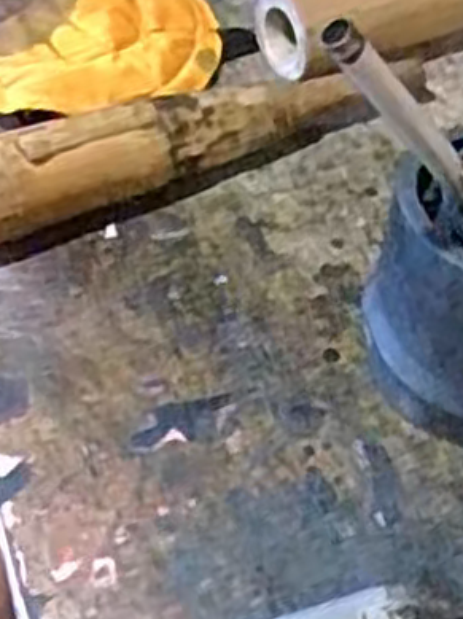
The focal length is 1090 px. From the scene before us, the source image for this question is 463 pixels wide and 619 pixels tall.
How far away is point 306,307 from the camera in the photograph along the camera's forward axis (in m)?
0.520

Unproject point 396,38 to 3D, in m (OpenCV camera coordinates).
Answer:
(0.099, -0.162, 0.639)

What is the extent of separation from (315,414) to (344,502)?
0.045 metres

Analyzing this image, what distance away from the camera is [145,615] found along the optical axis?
0.416 m

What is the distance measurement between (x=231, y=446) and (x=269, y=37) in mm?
280

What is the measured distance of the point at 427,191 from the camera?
0.447 meters

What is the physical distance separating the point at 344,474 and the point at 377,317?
0.228 ft

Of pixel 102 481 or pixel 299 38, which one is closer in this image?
pixel 102 481

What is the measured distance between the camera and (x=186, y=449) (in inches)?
18.33

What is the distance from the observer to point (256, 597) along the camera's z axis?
1.385 ft

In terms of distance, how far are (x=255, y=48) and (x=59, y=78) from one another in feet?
0.427

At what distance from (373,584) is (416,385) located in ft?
0.276

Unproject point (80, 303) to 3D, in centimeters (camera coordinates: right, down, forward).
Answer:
(-7.0, -0.3, 51.8)

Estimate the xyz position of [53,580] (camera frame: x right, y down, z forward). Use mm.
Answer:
(-66, 101, 423)

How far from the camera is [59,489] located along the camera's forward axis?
45.0cm

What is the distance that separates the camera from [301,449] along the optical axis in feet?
1.532

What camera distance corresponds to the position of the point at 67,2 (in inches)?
24.47

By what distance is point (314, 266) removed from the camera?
53.7cm

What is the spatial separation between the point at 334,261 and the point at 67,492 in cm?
17.8
